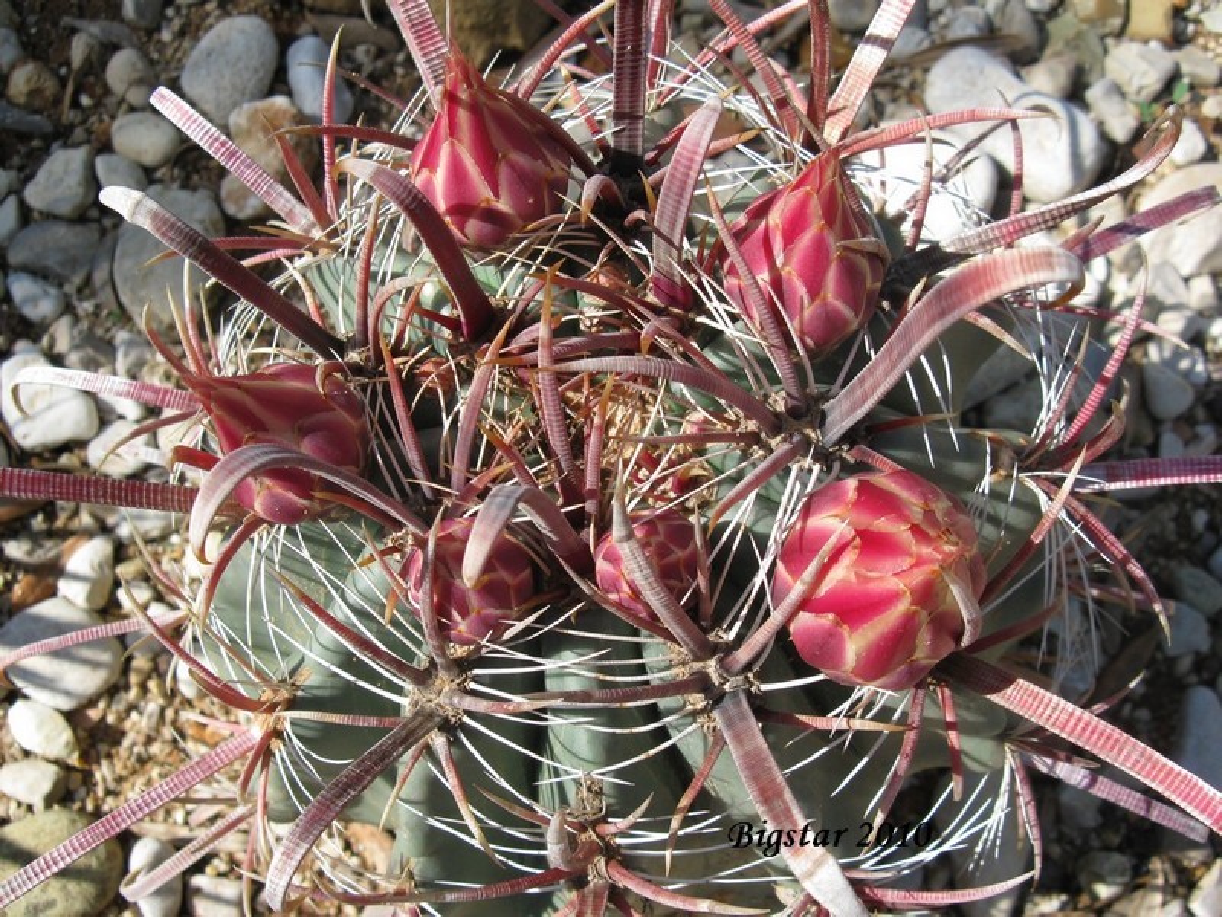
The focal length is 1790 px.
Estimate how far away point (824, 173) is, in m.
0.254
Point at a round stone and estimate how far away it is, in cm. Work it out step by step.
Location: (231, 66)
Opposite edges: (197, 106), (266, 23)
Apparent size = √((266 − 197)² + (106 − 23)²) = 108 px
Actual size ≈ 2.4 cm
Distance from the camera = focal length × actual size ÷ apparent size = 1790 × 2.4 ÷ 108 = 39.8 cm
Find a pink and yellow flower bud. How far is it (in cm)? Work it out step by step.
Location: (880, 578)
Opposite edges: (859, 685), (903, 471)
Apparent size = √((903 − 859)² + (685 − 471)²) = 218 px
Actual size ≈ 3.0 cm
Distance from the camera = focal length × actual size ÷ apparent size = 1790 × 3.0 ÷ 218 = 24.6 cm
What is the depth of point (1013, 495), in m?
0.277
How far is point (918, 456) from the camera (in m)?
0.268
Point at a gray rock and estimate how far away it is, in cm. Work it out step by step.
Location: (1044, 138)
Opposite edges: (938, 60), (1094, 178)
Apparent size = √((1094 − 938)² + (178 − 60)²) = 196 px
Actual size ≈ 4.1 cm
Distance from the camera = focal length × actual size ÷ apparent size = 1790 × 4.1 ÷ 196 = 37.4 cm
